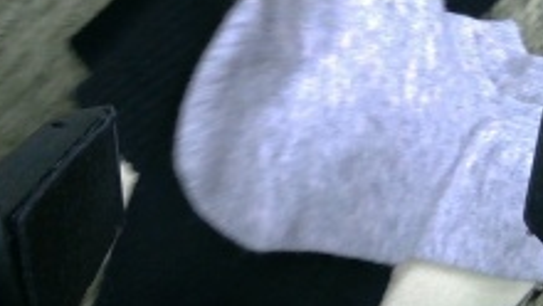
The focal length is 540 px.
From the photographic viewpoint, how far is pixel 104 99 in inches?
5.90

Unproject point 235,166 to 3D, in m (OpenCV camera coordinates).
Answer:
(-0.009, 0.003, 0.140)

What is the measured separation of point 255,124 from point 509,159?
0.074m

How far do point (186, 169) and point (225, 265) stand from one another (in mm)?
29

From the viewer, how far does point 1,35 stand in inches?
7.55

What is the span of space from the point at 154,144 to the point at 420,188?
0.243 ft

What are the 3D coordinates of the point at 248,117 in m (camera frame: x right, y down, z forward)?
(-0.006, -0.009, 0.141)

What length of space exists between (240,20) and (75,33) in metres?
0.075

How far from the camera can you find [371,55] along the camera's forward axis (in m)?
0.149

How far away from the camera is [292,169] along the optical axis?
5.72 inches

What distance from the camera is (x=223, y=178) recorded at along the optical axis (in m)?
0.140

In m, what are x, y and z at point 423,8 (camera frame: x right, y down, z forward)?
(0.043, -0.040, 0.148)

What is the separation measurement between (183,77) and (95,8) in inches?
2.49

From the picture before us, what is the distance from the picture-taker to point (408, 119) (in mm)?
147

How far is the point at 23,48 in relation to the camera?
7.47 inches

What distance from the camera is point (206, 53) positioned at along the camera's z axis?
0.477 feet

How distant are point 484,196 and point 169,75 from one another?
9.6cm

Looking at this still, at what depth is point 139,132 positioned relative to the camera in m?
0.146
